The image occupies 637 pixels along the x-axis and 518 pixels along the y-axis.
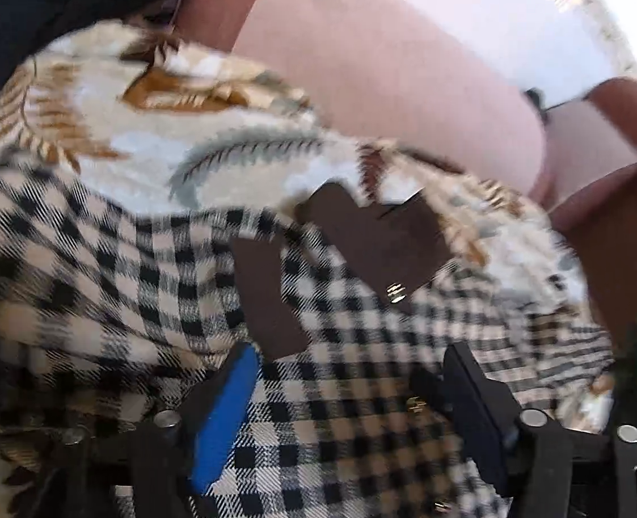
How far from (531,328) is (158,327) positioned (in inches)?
16.60

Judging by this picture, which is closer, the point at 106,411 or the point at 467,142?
the point at 106,411

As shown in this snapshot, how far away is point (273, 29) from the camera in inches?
14.82

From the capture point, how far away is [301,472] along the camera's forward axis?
17.5 cm

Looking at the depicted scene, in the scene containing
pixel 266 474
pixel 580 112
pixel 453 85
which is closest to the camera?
pixel 266 474

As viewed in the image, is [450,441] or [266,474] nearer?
[266,474]

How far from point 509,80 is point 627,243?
51.4 centimetres

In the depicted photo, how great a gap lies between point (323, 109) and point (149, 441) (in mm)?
471

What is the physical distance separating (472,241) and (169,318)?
0.413m

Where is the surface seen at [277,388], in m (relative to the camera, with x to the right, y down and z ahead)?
(-0.026, 0.079, 0.204)

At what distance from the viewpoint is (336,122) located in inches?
18.86

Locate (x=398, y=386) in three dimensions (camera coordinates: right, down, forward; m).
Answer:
(0.060, 0.097, 0.249)

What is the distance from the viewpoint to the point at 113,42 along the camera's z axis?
0.864ft

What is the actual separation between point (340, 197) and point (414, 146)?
0.920ft

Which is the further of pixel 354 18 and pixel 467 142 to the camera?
pixel 467 142

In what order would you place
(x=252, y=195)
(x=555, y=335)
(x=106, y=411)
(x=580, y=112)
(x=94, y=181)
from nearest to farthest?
(x=106, y=411) → (x=94, y=181) → (x=252, y=195) → (x=555, y=335) → (x=580, y=112)

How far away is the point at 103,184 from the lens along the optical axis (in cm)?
22.4

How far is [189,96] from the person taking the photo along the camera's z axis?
33.6 cm

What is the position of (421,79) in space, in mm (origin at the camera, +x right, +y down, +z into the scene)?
(151, -273, 463)

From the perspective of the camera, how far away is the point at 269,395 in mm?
199

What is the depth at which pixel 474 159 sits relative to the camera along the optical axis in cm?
55.2

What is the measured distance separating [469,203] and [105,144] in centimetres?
51.3

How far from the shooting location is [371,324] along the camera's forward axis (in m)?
0.273
